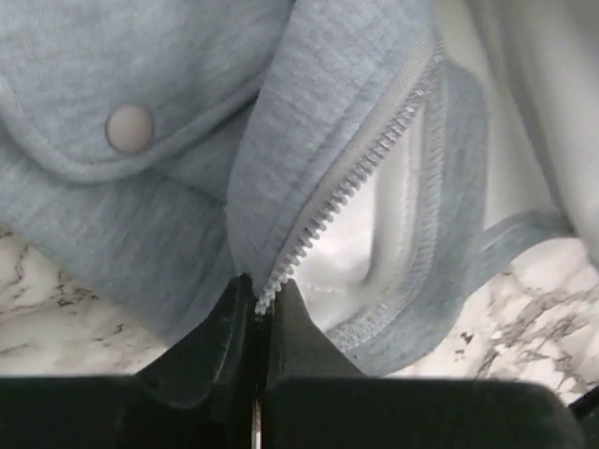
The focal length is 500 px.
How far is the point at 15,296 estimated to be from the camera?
0.563 feet

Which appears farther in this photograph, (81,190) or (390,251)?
(390,251)

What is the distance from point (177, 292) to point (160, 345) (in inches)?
1.13

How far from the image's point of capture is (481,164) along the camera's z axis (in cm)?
22.6

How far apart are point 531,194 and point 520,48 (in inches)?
3.48

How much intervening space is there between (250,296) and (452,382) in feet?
0.305

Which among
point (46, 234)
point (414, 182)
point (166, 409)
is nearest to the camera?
point (166, 409)

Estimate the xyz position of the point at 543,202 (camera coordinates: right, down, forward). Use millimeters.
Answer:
(138, -12, 282)

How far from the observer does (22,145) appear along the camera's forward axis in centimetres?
13.8

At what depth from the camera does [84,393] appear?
0.033 metres

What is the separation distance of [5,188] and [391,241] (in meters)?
0.144

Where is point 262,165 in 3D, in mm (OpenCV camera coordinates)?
(-10, -15, 130)

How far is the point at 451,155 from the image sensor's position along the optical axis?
0.212 metres

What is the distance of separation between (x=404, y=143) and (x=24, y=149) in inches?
5.37

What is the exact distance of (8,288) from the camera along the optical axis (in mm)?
170

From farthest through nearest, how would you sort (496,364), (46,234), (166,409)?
(496,364) → (46,234) → (166,409)

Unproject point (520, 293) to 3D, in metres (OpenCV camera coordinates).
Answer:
(0.135, 0.042, 0.305)

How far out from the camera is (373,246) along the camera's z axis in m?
0.211

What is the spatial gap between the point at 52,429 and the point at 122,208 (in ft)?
0.487

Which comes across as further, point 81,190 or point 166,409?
point 81,190

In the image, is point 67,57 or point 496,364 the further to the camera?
point 496,364

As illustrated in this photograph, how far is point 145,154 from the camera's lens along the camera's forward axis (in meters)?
0.160

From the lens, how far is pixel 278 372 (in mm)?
79
